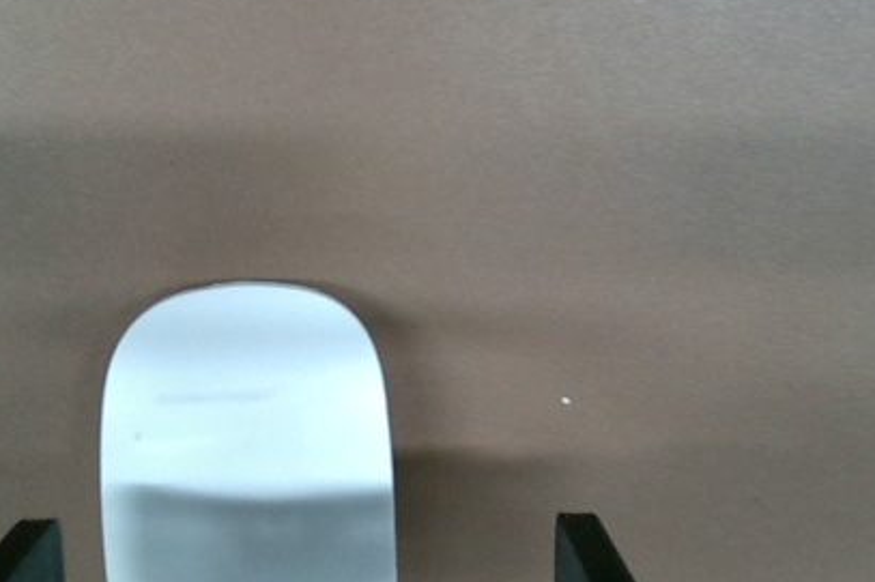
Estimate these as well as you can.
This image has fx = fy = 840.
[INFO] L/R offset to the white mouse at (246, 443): Left by 1.3cm.
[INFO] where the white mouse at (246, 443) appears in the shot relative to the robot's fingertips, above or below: Above.
